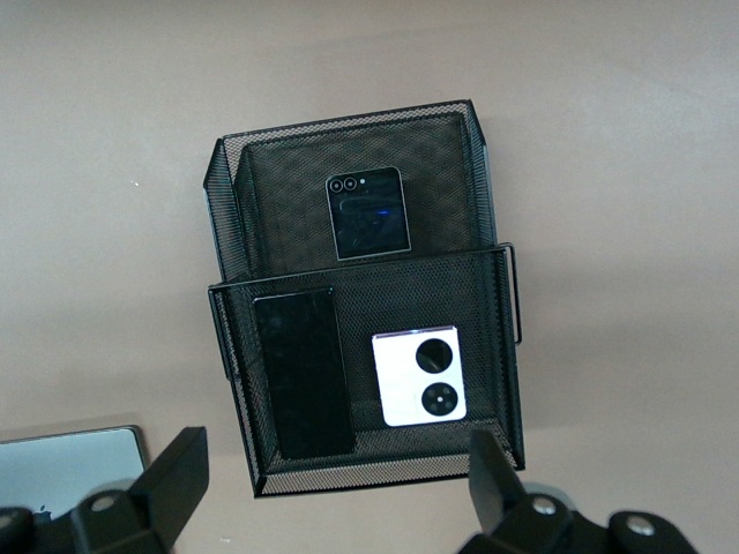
[request] How far are the pincers' tips from the black phone at x=296, y=323? Say it as you would aloud.
[reply] two hundred forty-three millimetres
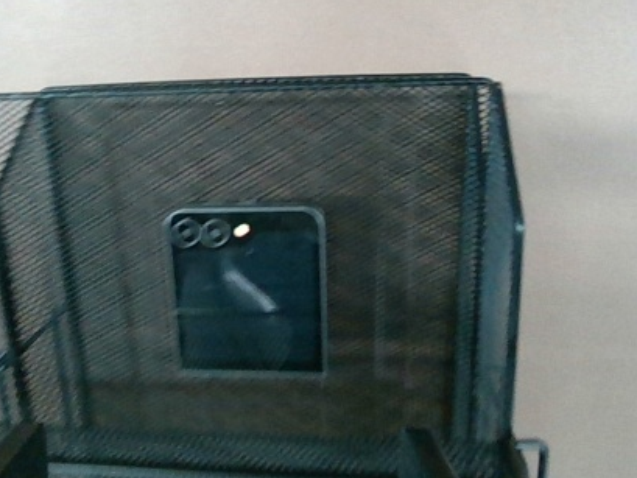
[request] How far are the pincers' tips from the black phone? Say it as you would aloud.
[reply] one hundred fifteen millimetres
